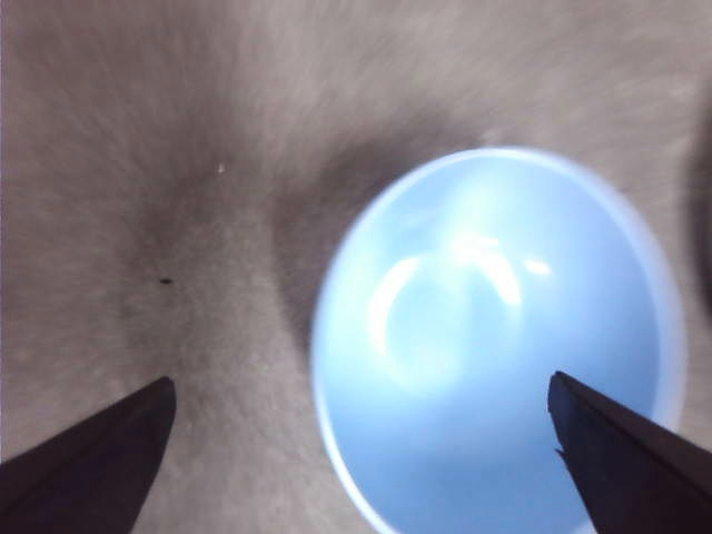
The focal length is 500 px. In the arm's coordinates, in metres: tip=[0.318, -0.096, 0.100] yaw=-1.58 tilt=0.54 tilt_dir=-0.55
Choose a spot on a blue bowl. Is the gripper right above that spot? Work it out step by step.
Blue bowl: at (497, 269)
Spot straight below the gripper: (321, 367)
Gap right in the image: about 0.080 m
Gap up in the image: about 0.037 m
Image right, in the arm's axes = (cos(yaw), sin(yaw)) = (cos(-1.58), sin(-1.58)) = (-0.009, -1.000)
Image up, in the arm's axes = (-sin(yaw), cos(yaw)) = (1.000, -0.009)
Move = gap right * image right + gap up * image up = 0.080 * (-0.009, -1.000) + 0.037 * (1.000, -0.009) = (0.036, -0.080) m
Target = tip + move = (0.318, -0.096) + (0.036, -0.080) = (0.354, -0.176) m
Distance to move = sqrt(0.036^2 + (-0.080)^2) = 0.088 m
Lined up (within 0.02 m)? 0.088 >= 0.02, so no
